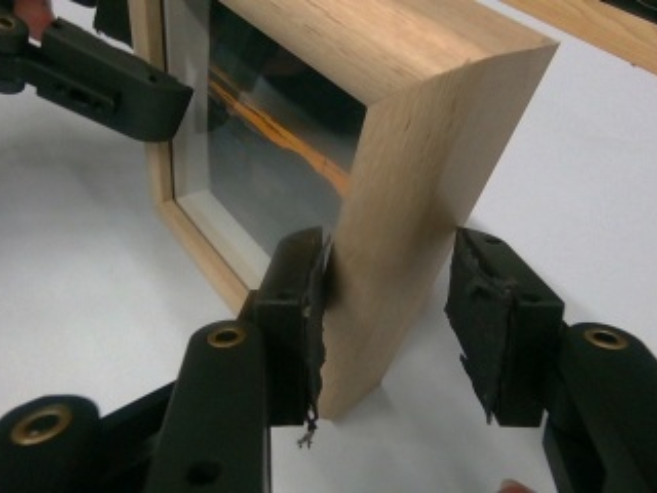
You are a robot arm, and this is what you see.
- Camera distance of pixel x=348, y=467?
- The camera is 14 cm from pixel x=348, y=467.
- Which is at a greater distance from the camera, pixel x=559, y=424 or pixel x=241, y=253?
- Pixel x=241, y=253, by depth.
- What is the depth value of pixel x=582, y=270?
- Estimated at 18 cm.
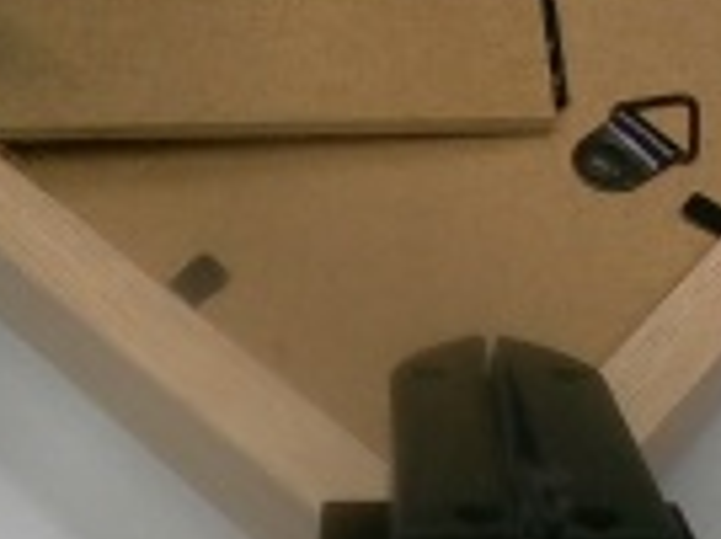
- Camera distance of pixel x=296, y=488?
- The camera is 11 cm from pixel x=296, y=488.
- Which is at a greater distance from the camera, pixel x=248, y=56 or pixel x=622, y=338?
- Pixel x=248, y=56, by depth.
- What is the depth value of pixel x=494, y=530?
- Estimated at 7 cm.
